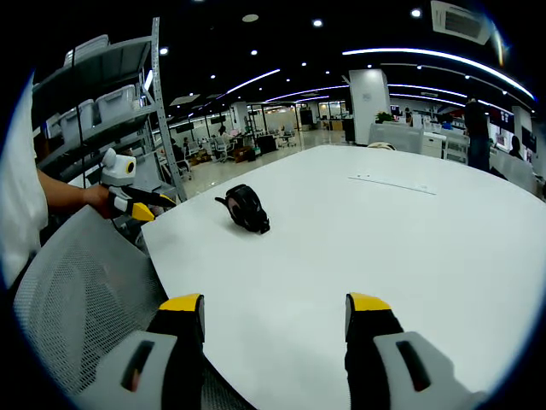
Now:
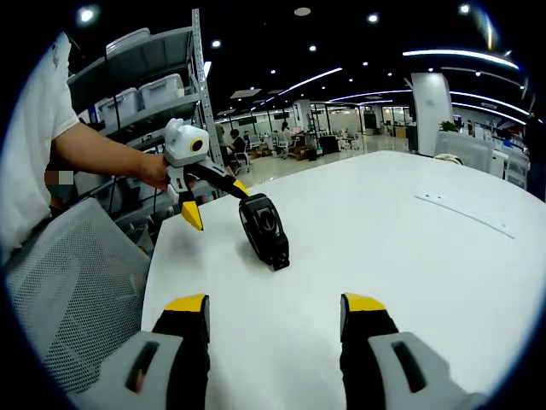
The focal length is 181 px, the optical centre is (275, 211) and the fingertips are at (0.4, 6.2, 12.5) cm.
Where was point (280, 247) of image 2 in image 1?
[262, 218]
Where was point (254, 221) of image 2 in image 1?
[243, 202]
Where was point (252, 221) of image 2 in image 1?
[241, 202]
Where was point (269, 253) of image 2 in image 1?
[255, 225]
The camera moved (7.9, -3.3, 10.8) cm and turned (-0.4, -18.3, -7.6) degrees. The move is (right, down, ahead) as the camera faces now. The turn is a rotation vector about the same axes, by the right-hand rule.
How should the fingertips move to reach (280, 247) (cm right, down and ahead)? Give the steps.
Match in image 1: (262, 218)
Lens distortion: small
Corrected for the turn = (262, 218) rotated by (0.4, 18.3, 7.6) degrees = (320, 219)
Shift in x = 320 − 280 = 40 px
Pixels from centre = 320 − 275 = 45 px
Depth = (focal length × move right − pixels from centre × move ahead) / shift = (181 × 7.9 − 45 × 10.8) / 40 = (1429.9 − 486) / 40 = 943.9 / 40 = 23.6 cm
Right of the camera = (x − centre x) × depth / focal length = (280 − 275) × 23.6 / 181 = 0.7 cm
Down from the camera = (y − centre y) × depth / focal length = (247 − 211) × 23.6 / 181 = 4.7 cm
Offset = (right, down, depth) − fingertips = (0.7, 4.7, 23.6) − (0.4, 6.2, 12.5) = (0.3, -1.5, 11.1) cm
Between the fingers? no
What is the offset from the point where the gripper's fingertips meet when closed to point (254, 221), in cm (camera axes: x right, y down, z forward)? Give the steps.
Match in image 1: (243, 202)
Lens distortion: small
Corrected for the turn = (243, 202) rotated by (0.4, 18.3, 7.6) degrees = (303, 200)
Shift in x = 303 − 254 = 49 px
Pixels from centre = 303 − 275 = 28 px
Depth = (focal length × move right − pixels from centre × move ahead) / shift = (181 × 7.9 − 28 × 10.8) / 49 = (1429.9 − 302.4) / 49 = 1127.5 / 49 = 23.0 cm
Right of the camera = (x − centre x) × depth / focal length = (254 − 275) × 23.0 / 181 = -2.7 cm
Down from the camera = (y − centre y) × depth / focal length = (221 − 211) × 23.0 / 181 = 1.3 cm
Offset = (right, down, depth) − fingertips = (-2.7, 1.3, 23.0) − (0.4, 6.2, 12.5) = (-3.1, -4.9, 10.5) cm
Between the fingers? no
